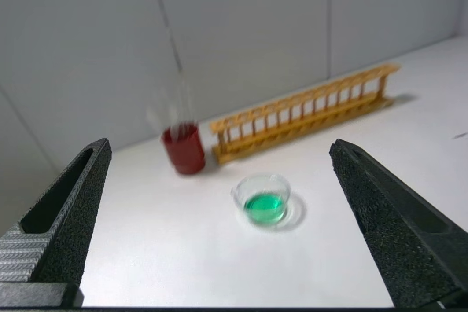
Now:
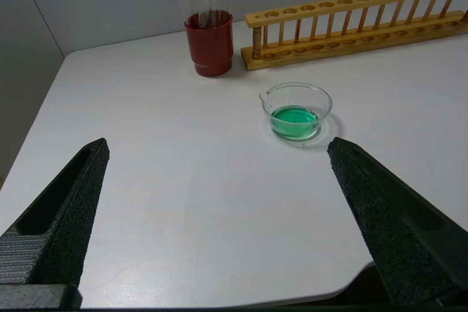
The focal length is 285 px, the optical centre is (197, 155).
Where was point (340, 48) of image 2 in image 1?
[290, 135]
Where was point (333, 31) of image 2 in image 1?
[282, 123]
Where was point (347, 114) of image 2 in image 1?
[306, 193]
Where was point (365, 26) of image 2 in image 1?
[305, 115]
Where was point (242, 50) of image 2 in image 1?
[212, 149]
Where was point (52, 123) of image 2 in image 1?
hidden
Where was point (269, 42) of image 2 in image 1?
[232, 140]
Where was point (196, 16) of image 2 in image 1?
[168, 132]
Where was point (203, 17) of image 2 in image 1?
[174, 132]
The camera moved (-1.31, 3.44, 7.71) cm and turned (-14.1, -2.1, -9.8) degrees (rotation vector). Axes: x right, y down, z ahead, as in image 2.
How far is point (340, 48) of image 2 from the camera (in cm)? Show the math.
Match in image 1: (290, 135)
Lens distortion: small
Corrected for the turn = (290, 135) rotated by (14.1, 2.1, 9.8) degrees = (314, 80)
Shift in y = 80 − 48 = 32 px
Pixels from centre = 80 − 155 = -75 px
Depth = (focal length × move down − pixels from centre × move ahead) / shift = (285 × 3.44 − (-75) × 7.71) / 32 = (980.4 − (-578.25)) / 32 = 1558.65 / 32 = 48.7 cm
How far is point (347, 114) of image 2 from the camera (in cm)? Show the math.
Match in image 1: (306, 193)
Lens distortion: small
Corrected for the turn = (306, 193) rotated by (14.1, 2.1, 9.8) degrees = (315, 142)
Shift in x = 315 − 347 = -32 px
Pixels from centre = 315 − 197 = 118 px
Depth = (focal length × move right − pixels from centre × move ahead) / shift = (285 × (-1.31) − 118 × 7.71) / (-32) = (-373.35 − 909.78) / (-32) = -1283.13 / (-32) = 40.1 cm
